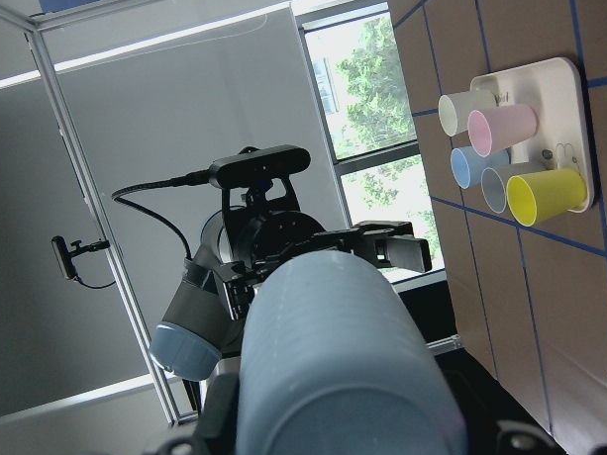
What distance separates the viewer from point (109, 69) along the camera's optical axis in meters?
2.250

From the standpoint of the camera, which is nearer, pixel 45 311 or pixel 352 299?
pixel 352 299

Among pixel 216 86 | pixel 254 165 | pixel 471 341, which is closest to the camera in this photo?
pixel 254 165

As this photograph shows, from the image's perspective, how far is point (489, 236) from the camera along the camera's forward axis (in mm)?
1016

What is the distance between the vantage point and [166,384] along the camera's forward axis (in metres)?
1.167

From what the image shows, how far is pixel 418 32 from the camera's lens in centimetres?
107.4

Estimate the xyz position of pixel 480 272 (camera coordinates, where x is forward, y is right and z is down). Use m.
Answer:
(1.124, 0.437, 0.111)

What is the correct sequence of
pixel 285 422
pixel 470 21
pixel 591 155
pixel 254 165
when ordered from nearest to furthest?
pixel 285 422 → pixel 254 165 → pixel 591 155 → pixel 470 21

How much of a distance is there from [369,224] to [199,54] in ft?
7.109

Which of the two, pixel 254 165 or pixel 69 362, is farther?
pixel 69 362

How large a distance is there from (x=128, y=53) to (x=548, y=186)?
2125 mm

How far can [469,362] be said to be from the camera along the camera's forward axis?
1420 millimetres

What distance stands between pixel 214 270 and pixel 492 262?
869mm

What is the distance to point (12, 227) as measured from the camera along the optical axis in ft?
7.709

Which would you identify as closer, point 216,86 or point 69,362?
point 216,86

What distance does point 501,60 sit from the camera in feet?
2.500

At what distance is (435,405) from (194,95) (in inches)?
94.34

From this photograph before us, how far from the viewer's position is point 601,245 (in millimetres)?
645

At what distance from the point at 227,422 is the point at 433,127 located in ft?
3.698

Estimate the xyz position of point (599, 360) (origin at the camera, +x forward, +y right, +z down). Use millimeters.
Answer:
(728, 476, 214)

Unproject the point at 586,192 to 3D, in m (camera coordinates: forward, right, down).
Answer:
(0.632, 0.395, -0.049)

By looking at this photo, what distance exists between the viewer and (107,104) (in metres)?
2.285

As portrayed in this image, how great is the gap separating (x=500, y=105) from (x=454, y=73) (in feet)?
0.613
